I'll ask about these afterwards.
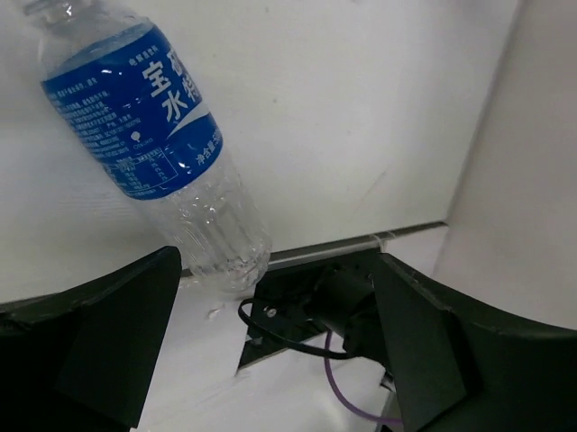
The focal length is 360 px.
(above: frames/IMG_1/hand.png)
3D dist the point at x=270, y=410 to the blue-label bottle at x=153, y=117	0.397 meters
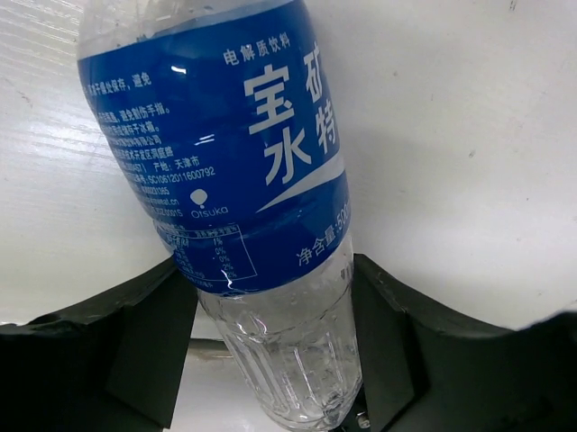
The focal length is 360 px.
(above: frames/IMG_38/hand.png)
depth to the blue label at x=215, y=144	0.078 meters
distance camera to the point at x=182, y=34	0.069 meters
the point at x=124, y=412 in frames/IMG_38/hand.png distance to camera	0.082 meters
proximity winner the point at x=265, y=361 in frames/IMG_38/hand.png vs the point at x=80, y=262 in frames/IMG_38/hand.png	The point at x=265, y=361 in frames/IMG_38/hand.png
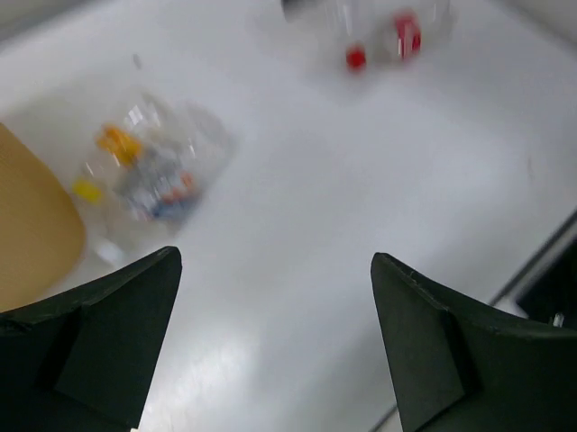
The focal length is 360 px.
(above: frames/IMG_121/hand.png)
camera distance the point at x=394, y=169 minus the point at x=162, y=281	0.304 meters
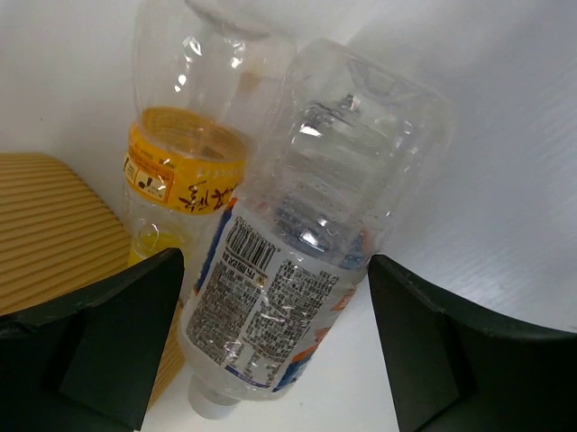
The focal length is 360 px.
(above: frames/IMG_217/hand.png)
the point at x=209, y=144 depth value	0.166 meters
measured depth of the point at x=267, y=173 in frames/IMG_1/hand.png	0.299 meters
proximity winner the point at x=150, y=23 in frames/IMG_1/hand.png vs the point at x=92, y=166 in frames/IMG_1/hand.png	The point at x=150, y=23 in frames/IMG_1/hand.png
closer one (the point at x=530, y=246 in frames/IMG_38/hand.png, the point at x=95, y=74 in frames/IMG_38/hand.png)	The point at x=95, y=74 in frames/IMG_38/hand.png
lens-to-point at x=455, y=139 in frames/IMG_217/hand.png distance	0.163 meters
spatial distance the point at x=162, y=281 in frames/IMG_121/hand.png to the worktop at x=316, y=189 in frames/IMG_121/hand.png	0.307 meters
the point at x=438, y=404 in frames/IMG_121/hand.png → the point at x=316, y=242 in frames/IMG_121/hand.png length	0.317 meters
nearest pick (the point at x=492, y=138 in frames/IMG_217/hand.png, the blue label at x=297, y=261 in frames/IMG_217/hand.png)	The blue label at x=297, y=261 in frames/IMG_217/hand.png
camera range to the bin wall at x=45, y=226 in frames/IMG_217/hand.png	0.189 meters
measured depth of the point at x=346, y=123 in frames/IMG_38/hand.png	0.150 meters
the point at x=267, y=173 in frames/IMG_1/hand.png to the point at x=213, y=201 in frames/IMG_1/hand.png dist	0.102 meters
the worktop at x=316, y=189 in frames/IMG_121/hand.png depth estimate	0.423 meters
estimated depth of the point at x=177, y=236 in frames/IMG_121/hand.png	0.397 meters
